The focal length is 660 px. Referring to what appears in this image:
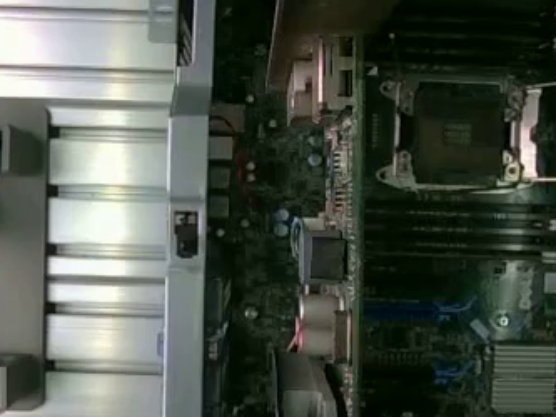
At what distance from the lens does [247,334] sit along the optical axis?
0.428 metres

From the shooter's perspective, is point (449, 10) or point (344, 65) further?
point (449, 10)

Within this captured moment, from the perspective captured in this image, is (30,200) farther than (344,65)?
Yes

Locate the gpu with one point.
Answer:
[338,252]

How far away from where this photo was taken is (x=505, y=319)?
430 mm

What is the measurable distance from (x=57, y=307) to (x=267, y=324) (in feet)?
0.479

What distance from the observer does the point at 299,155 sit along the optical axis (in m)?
0.429

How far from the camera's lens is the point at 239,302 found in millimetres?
429

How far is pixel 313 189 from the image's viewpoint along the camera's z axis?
0.429 metres

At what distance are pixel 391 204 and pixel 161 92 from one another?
0.171m

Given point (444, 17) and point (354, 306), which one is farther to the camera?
point (444, 17)

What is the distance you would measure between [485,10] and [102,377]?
0.352m

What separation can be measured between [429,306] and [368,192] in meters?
0.085

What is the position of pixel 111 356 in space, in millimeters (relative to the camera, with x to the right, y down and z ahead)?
(-114, 101, 444)

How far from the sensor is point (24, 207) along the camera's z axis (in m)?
0.441

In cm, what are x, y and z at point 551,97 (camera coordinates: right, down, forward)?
(17.8, -7.2, 43.3)

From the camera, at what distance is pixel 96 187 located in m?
0.446

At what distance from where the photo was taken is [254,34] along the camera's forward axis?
0.430m
